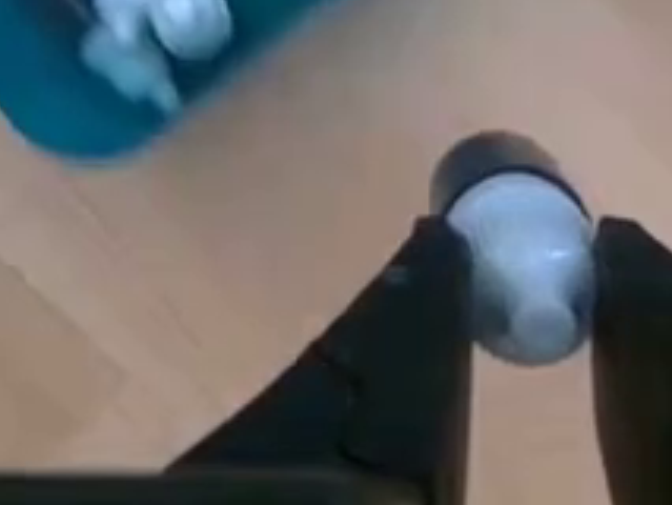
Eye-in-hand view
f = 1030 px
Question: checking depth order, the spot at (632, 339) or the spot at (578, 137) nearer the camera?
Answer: spot at (632, 339)

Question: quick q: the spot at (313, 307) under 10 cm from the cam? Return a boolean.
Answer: False

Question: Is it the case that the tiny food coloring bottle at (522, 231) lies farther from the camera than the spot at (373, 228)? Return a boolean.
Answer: False

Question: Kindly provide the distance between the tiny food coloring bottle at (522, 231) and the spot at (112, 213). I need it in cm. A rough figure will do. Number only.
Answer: 19

